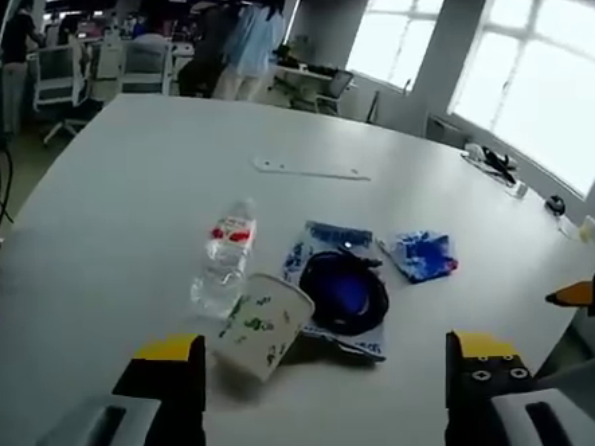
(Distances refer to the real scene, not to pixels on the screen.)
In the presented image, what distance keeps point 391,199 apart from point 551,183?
7.143 ft

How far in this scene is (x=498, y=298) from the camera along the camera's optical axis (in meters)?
0.400

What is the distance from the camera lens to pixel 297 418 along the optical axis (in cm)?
20.6

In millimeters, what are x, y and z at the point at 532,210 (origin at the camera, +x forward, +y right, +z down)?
(977, 1081, -48)

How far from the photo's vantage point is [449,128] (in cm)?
227.9

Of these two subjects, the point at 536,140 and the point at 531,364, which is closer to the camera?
the point at 531,364

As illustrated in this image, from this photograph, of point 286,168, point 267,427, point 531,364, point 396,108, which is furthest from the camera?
point 396,108

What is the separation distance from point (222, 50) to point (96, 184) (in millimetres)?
2339

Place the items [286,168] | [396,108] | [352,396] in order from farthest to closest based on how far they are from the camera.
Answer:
1. [396,108]
2. [286,168]
3. [352,396]

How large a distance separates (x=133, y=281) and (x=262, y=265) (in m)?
0.163

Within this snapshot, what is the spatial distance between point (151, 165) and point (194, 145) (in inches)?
5.53

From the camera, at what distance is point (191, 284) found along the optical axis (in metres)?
0.304

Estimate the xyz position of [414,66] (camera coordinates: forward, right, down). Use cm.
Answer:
(312.4, 151.8, -209.1)

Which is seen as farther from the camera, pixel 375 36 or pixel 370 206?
pixel 375 36

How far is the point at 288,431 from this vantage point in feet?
0.634

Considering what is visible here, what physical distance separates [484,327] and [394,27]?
4.495m

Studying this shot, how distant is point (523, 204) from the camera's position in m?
1.000

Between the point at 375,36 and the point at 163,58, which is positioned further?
the point at 375,36

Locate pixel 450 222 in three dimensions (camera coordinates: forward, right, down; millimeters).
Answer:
(606, 363, 1)

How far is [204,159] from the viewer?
56.2 cm

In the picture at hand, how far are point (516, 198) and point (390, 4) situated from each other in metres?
4.151

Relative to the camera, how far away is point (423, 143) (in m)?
1.324

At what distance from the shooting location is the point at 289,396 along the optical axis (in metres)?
0.223
